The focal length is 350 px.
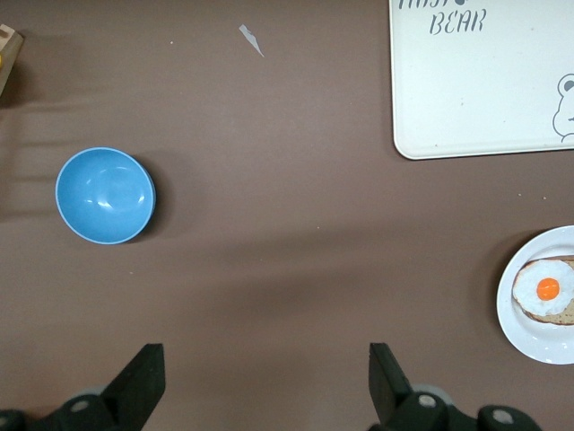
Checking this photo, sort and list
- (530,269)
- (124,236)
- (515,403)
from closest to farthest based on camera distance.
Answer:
(124,236)
(530,269)
(515,403)

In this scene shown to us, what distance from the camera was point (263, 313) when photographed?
21.92 inches

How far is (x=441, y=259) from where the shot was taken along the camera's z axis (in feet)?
1.811

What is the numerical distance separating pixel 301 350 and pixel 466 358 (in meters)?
0.277

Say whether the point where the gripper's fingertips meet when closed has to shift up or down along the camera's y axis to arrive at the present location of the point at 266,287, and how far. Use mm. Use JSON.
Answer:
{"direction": "down", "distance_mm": 46}

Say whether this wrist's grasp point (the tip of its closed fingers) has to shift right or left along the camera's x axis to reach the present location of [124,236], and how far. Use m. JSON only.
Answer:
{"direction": "left", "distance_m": 0.228}

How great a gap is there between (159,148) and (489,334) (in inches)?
23.88

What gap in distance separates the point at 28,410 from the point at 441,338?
2.276 ft

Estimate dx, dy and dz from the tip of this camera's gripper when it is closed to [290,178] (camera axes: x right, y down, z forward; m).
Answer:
(0.010, -0.125, 0.364)

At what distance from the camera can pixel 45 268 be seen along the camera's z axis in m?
0.538

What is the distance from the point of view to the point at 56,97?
1.655ft

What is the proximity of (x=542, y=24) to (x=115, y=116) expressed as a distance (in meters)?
0.642

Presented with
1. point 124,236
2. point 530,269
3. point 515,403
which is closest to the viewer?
point 124,236

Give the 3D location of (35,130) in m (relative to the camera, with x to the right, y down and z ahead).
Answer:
(-0.378, -0.132, 0.510)

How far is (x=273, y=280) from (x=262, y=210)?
112mm

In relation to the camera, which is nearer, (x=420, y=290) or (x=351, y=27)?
(x=351, y=27)

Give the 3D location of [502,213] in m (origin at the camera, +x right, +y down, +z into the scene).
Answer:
(0.336, -0.010, 0.544)

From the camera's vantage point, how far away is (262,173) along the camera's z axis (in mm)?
527

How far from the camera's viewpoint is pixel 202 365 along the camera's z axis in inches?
22.31

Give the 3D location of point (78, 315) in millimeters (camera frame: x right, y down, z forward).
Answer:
(-338, 153, 550)

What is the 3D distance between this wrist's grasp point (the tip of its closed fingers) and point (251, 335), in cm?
41.9

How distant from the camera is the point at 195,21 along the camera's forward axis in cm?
49.5

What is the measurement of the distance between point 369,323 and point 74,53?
1.981ft

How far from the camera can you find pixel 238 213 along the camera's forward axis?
534mm

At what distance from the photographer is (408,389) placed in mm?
115

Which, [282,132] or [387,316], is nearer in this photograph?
[282,132]
